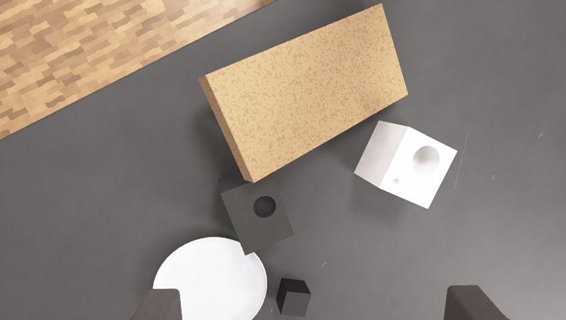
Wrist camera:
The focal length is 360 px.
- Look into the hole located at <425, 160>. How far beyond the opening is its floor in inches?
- approx. 1.4 inches
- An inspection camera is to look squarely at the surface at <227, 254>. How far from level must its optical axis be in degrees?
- approx. 90°
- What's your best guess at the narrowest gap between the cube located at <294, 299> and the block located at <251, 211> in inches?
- approx. 3.1 inches
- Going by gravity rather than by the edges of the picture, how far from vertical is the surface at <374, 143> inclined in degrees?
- approx. 0°
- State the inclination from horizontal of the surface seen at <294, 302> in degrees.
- approx. 0°
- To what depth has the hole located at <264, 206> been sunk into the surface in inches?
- approx. 0.5 inches
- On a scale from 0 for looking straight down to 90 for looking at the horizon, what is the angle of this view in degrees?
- approx. 18°
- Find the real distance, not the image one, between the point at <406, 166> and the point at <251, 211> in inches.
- approx. 6.9 inches
